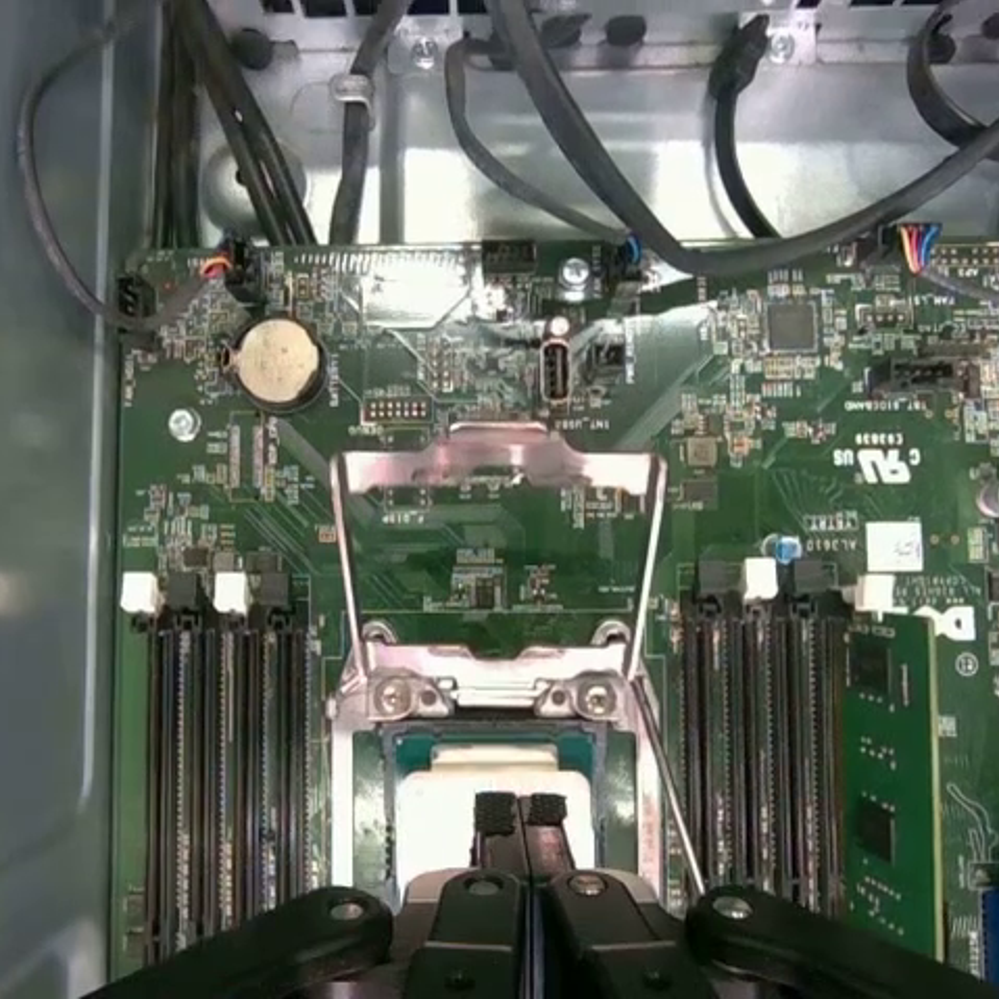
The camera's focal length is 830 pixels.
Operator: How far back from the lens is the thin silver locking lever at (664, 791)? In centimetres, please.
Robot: 18.9 cm
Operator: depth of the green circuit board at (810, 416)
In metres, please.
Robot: 0.196 m
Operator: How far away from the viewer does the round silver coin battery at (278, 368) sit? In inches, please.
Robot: 7.6 in
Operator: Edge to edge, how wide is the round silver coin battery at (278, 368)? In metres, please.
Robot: 0.022 m
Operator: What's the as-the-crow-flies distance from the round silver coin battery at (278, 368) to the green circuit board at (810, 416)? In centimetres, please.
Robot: 12.6 cm
